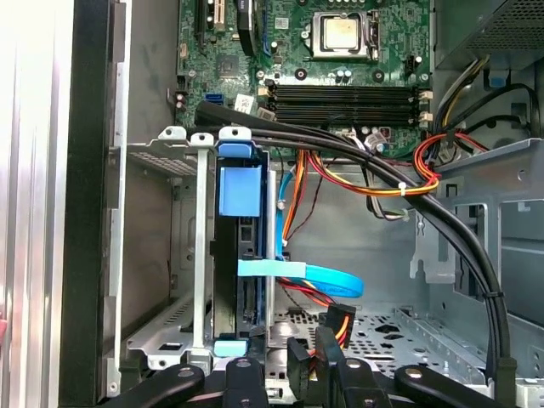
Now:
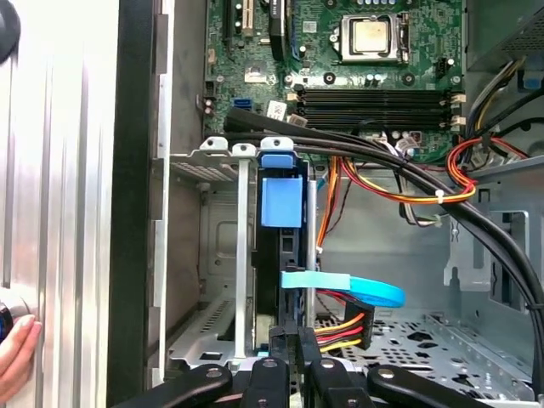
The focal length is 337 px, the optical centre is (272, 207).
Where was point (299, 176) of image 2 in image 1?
[259, 166]
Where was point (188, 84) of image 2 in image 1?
[157, 77]
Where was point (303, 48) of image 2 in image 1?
[274, 44]
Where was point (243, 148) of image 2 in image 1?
[202, 137]
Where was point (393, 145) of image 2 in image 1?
[362, 140]
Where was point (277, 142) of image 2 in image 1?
[235, 132]
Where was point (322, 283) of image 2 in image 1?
[279, 271]
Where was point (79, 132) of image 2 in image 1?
[49, 125]
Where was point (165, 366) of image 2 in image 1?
[121, 356]
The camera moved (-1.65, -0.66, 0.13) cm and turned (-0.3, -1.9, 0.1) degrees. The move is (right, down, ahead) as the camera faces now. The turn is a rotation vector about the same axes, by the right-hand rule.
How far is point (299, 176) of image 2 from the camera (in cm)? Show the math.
Match in image 1: (259, 166)
Lens distortion: small
Without the rotation = (259, 166) rotated by (0.3, 1.9, -0.1) degrees = (270, 164)
Parallax in x = 270 − 299 = -29 px
Pixels from centre = 270 − 272 = -2 px
Depth = (focal length × move right − pixels from centre × move ahead) ÷ parallax = (337 × (-1.65) − (-2) × 0.13) ÷ (-29) = (-556.05 − (-0.26)) ÷ (-29) = -555.79 ÷ (-29) = 19.2 cm
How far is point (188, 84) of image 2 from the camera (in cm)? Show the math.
Match in image 1: (157, 77)
Lens distortion: small
Without the rotation = (157, 77) rotated by (0.3, 1.9, -0.1) degrees = (169, 77)
Parallax in x = 169 − 188 = -19 px
Pixels from centre = 169 − 272 = -103 px
Depth = (focal length × move right − pixels from centre × move ahead) ÷ parallax = (337 × (-1.65) − (-103) × 0.13) ÷ (-19) = (-556.05 − (-13.39)) ÷ (-19) = -542.66 ÷ (-19) = 28.6 cm
